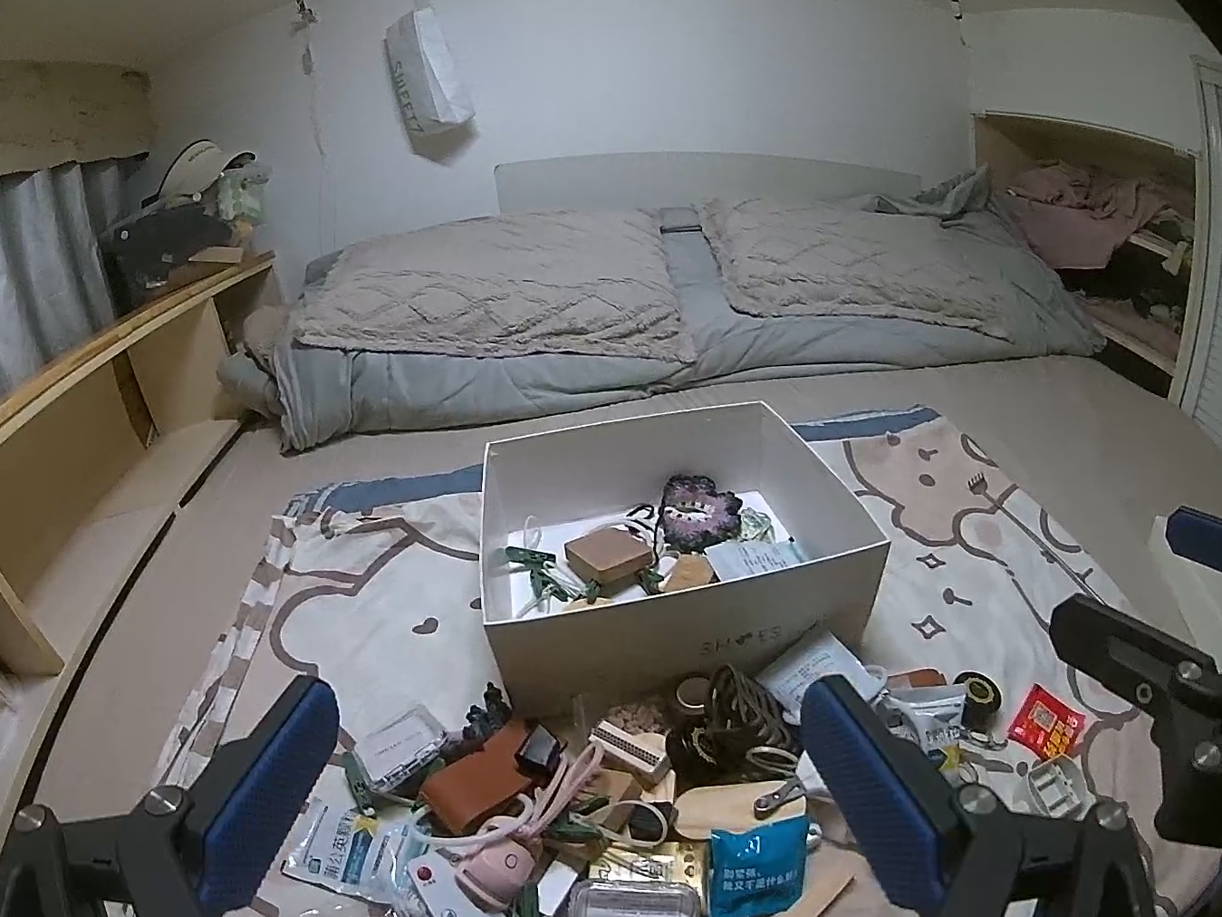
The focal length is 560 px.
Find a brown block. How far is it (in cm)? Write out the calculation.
Position in the image: (609, 557)
Edges: (575, 573), (648, 541)
Apparent span = sqrt((648 - 575)^2 + (573 - 541)^2) = 80 px
Actual span: about 7.8 cm
Depth = focal length * actual span / apparent span = 560 * 7.8 / 80 = 54.6 cm
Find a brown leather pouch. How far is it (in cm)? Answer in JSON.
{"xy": [480, 782], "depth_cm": 33.9}
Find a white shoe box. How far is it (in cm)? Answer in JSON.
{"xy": [688, 641], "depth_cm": 39.0}
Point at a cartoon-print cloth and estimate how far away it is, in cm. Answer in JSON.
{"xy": [353, 619], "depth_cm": 52.9}
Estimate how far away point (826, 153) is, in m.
1.080
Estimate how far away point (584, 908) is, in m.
0.260
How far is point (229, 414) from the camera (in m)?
0.975
